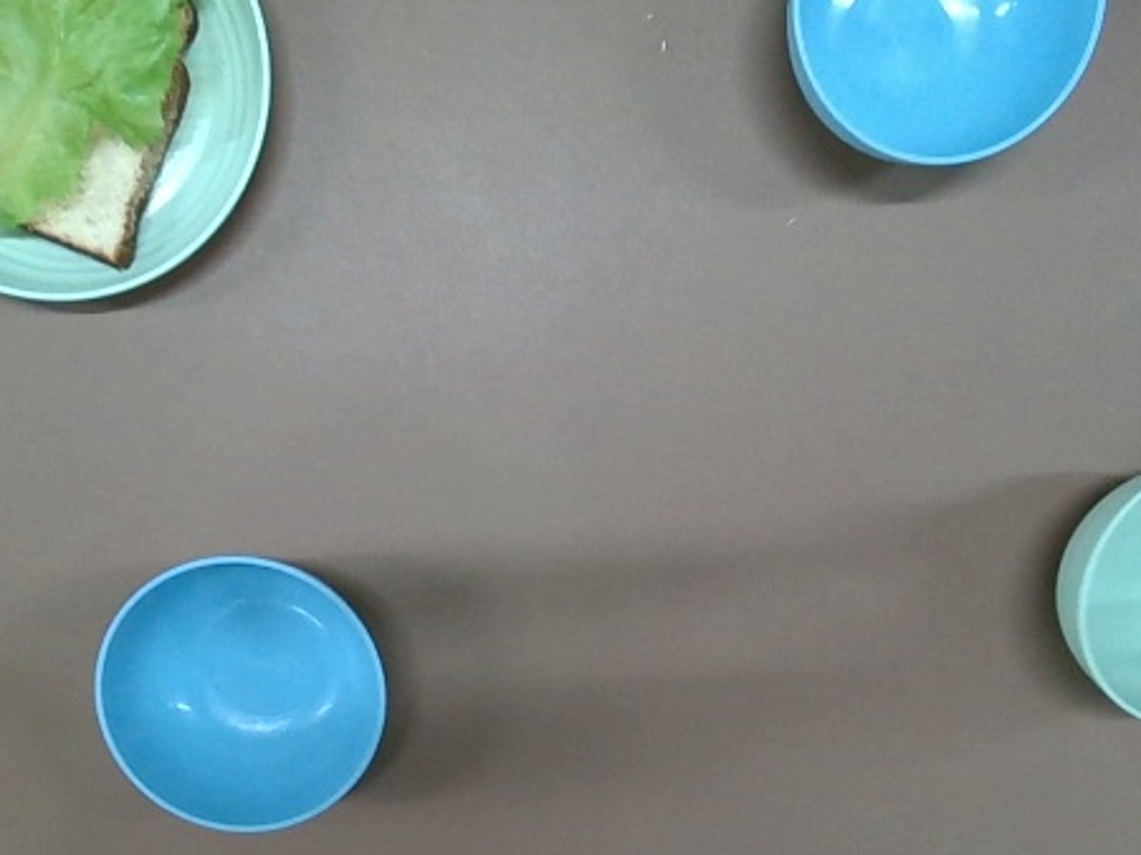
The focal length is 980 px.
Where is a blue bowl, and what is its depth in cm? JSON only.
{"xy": [239, 676], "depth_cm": 49.7}
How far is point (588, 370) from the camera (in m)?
0.484
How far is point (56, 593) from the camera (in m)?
0.500
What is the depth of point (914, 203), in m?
0.472
